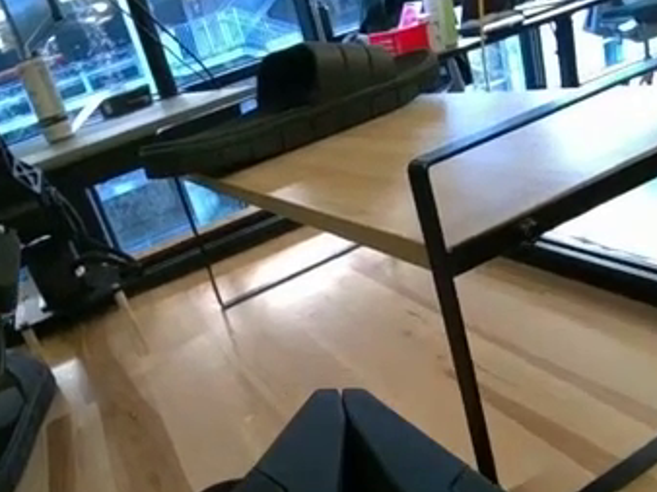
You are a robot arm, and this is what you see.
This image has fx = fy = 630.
To be level with the black slide at column 333, row 84, the gripper must still advance 40.7 centimetres.
To line the gripper up with the black slide at column 333, row 84 in its own frame, it must move 4.7 centimetres up.
